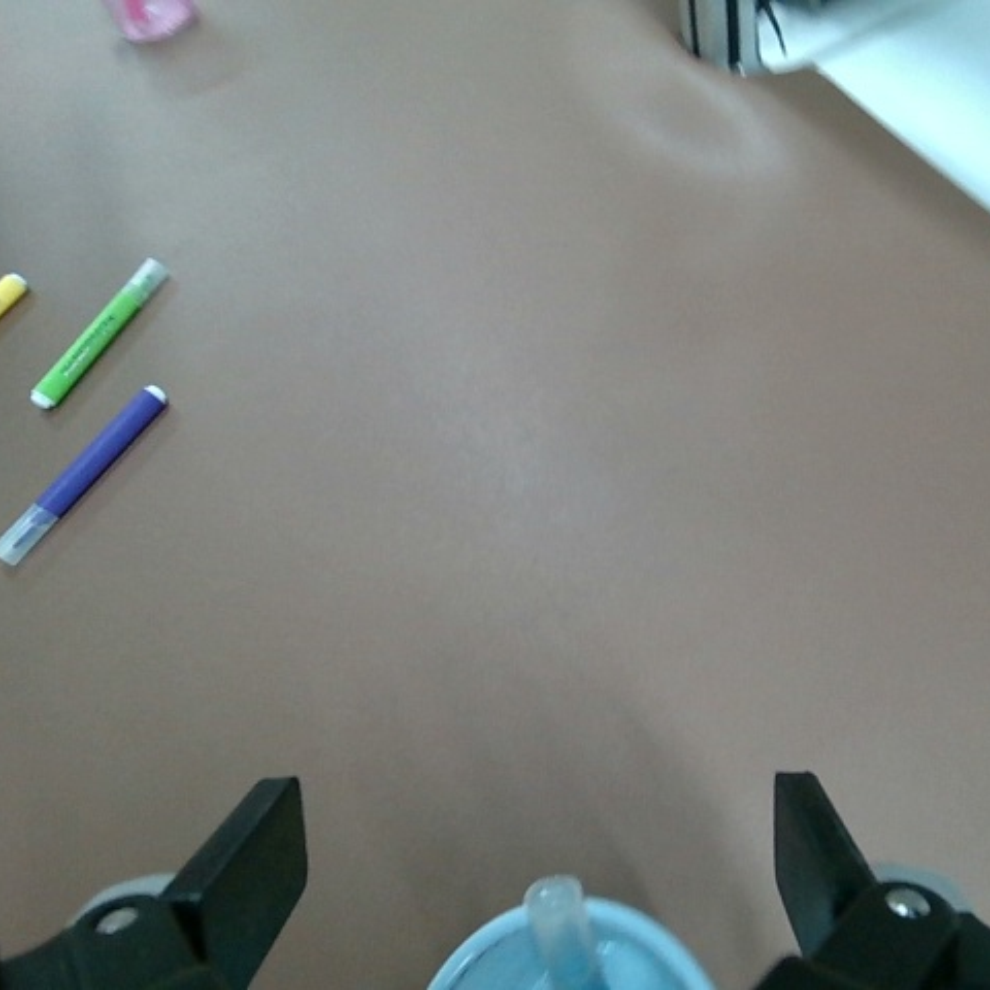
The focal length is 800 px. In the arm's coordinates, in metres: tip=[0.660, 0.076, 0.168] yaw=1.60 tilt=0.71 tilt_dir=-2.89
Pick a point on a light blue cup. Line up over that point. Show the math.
Light blue cup: at (557, 943)
Going straight down, the gripper lands at: (650, 889)
Gap right in the image ≈ -0.015 m
Gap up in the image ≈ -0.024 m
Image right, in the arm's axes = (cos(yaw), sin(yaw)) = (cos(1.60), sin(1.60)) = (-0.029, 1.000)
Image up, in the arm's axes = (-sin(yaw), cos(yaw)) = (-1.000, -0.029)
Move = gap right × image right + gap up × image up = -0.015 × (-0.029, 1.000) + (-0.024) × (-1.000, -0.029) = (0.024, -0.014) m
Goal = tip + move = (0.660, 0.076) + (0.024, -0.014) = (0.684, 0.062) m
Length of the move = √(0.024² + (-0.014)²) = 0.028 m
Lined up before moving (within 0.02 m)? 0.028 ≥ 0.02, so no
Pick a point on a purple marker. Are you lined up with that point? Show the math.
Purple marker: at (145, 407)
Going straight down, the gripper lands at: (650, 889)
Gap right in the image ≈ -0.298 m
Gap up in the image ≈ 0.282 m
Image right, in the arm's axes = (cos(yaw), sin(yaw)) = (cos(1.60), sin(1.60)) = (-0.029, 1.000)
Image up, in the arm's axes = (-sin(yaw), cos(yaw)) = (-1.000, -0.029)
Move = gap right × image right + gap up × image up = -0.298 × (-0.029, 1.000) + 0.282 × (-1.000, -0.029) = (-0.273, -0.306) m
Goal = tip + move = (0.660, 0.076) + (-0.273, -0.306) = (0.387, -0.230) m
Length of the move = √((-0.273)² + (-0.306)²) = 0.410 m
Lined up (within 0.02 m)? 0.410 ≥ 0.02, so no
